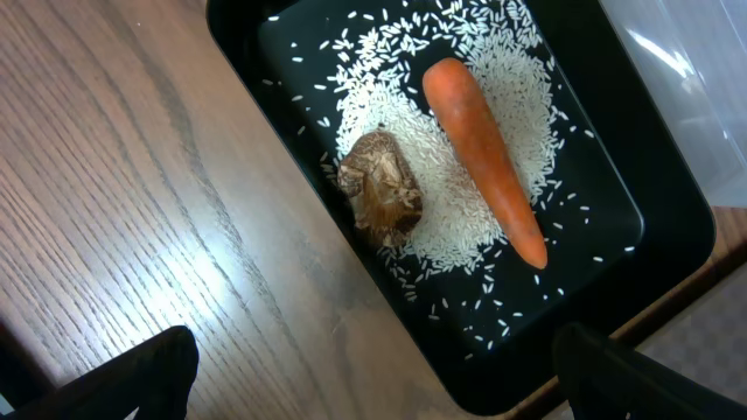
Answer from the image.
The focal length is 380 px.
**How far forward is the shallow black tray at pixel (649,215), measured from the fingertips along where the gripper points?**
Approximately 0.155 metres.

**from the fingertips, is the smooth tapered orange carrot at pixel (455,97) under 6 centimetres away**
Nope.

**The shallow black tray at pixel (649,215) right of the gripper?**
Yep.

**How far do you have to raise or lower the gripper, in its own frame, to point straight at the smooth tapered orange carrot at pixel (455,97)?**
Up 0.036 metres.

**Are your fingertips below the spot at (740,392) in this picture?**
Nope.

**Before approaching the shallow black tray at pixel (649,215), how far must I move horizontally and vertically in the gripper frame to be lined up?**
Right 0.184 metres / down 0.042 metres.

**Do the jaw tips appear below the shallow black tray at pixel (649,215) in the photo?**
Yep.

